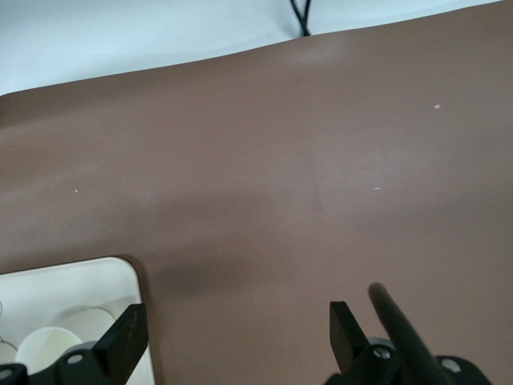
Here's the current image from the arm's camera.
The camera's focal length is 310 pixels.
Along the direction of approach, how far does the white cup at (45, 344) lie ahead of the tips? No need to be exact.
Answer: roughly 15 centimeters
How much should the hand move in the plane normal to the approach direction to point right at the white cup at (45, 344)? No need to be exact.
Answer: 21 centimeters to the left, 12 centimeters down
